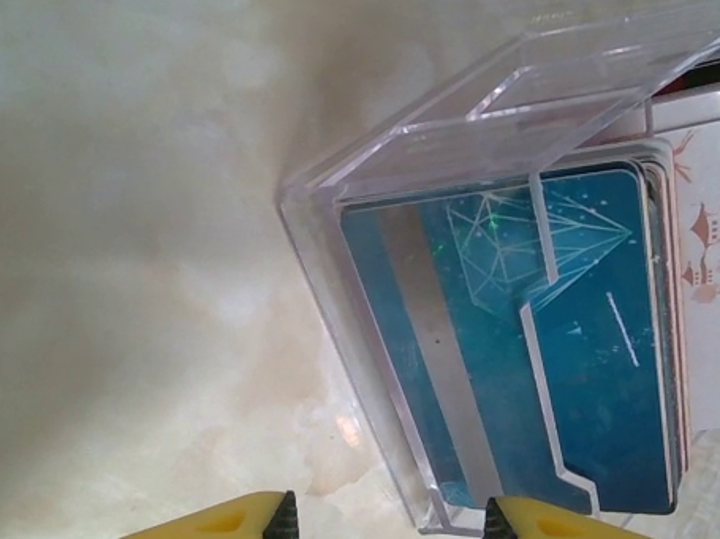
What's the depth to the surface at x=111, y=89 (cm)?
The camera is 9.7 cm from the surface at x=111, y=89.
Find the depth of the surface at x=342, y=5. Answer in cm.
The surface at x=342, y=5 sits about 12.7 cm away.
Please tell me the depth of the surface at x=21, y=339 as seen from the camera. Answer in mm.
That's 92 mm.
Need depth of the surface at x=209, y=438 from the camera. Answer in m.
It's 0.117 m away.
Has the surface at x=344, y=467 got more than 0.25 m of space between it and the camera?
No
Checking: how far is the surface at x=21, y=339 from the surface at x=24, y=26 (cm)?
Close to 4.4 cm.
